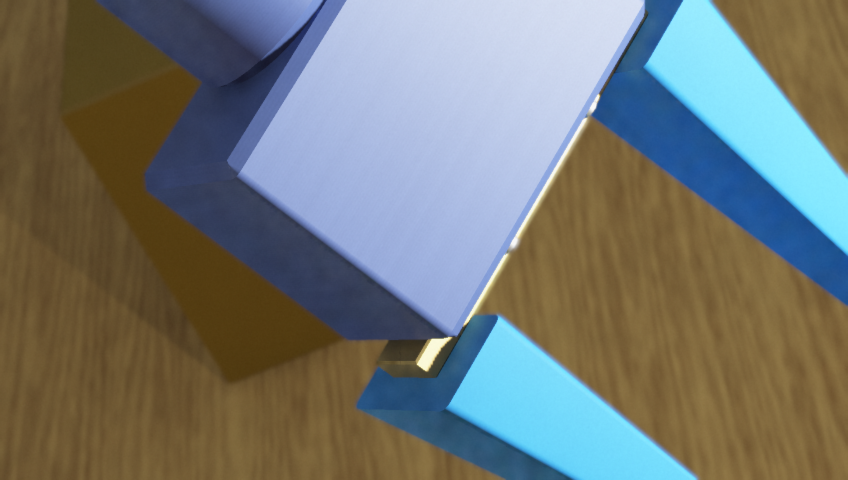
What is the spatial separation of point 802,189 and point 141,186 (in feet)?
7.523

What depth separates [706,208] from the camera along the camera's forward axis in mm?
2951

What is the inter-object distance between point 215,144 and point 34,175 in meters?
2.995

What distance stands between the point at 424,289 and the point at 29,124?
309.9 cm

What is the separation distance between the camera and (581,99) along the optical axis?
0.614m

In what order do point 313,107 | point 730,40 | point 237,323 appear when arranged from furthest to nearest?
1. point 237,323
2. point 730,40
3. point 313,107

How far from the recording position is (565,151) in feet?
2.061

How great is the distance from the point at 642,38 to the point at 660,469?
0.091 m

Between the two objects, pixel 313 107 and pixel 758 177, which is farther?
pixel 758 177

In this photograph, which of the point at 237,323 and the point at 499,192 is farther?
the point at 237,323

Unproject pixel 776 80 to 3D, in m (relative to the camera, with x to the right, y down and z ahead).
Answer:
(0.359, -0.162, 3.063)

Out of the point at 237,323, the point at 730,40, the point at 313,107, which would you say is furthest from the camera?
the point at 237,323

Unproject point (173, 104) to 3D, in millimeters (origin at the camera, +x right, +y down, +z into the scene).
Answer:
(-238, -129, 2861)

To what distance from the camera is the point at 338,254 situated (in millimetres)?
588

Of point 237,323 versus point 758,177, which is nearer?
point 758,177

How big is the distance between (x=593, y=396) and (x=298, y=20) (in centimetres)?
10.1

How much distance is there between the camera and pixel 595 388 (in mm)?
2814

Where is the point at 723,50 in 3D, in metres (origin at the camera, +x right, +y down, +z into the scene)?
(0.063, -0.040, 0.636)

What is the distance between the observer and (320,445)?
115.23 inches

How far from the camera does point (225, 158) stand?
1.907 feet

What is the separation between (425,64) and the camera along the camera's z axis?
0.598 metres

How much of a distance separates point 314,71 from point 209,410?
8.133ft

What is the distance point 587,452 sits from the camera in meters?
0.620
